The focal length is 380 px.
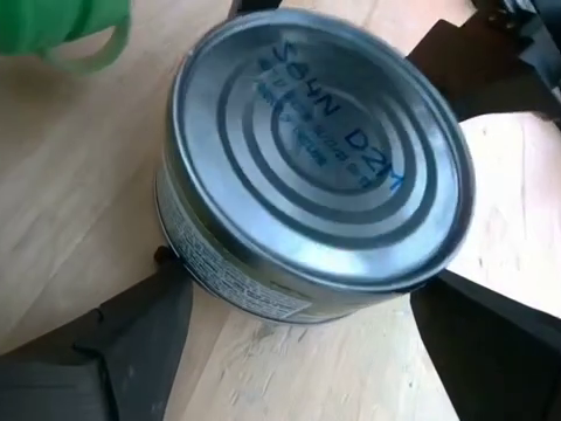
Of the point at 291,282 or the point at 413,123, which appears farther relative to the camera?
the point at 413,123

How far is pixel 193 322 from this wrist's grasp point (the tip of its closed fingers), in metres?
0.033

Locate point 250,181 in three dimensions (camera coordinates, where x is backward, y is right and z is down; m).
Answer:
(-0.075, -0.006, -0.006)

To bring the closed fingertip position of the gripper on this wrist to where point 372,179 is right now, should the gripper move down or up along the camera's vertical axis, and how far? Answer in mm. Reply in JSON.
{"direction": "up", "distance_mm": 26}

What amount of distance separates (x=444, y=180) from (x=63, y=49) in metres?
0.108

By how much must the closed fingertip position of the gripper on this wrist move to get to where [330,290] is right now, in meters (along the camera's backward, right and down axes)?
(0.037, 0.004, -0.004)

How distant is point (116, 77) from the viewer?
0.110m

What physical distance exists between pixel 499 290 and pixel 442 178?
166 millimetres

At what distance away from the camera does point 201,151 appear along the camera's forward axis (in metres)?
0.073

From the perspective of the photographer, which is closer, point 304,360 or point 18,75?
point 18,75

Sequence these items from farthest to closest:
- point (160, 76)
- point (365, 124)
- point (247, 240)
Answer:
point (160, 76), point (365, 124), point (247, 240)

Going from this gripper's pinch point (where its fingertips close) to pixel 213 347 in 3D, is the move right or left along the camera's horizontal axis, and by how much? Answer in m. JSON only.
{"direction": "left", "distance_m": 0.024}

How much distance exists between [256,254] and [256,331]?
0.169ft

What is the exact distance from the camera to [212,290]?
0.318ft

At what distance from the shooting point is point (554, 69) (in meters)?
0.132

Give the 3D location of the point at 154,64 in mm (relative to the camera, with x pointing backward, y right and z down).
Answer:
(-120, -41, -47)

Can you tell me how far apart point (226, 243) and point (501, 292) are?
0.210 m

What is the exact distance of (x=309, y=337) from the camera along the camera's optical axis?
0.126m

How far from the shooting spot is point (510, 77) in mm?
131

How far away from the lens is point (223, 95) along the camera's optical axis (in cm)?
8.0

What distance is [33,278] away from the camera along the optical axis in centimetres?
7.5

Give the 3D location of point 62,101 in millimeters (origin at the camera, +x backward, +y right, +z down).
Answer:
(-98, -58, -29)

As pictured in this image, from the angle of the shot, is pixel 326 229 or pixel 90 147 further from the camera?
pixel 90 147

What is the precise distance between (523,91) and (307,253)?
0.109 m

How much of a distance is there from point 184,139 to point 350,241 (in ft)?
0.127

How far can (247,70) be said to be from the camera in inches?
3.36

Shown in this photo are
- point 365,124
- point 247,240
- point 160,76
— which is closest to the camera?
point 247,240
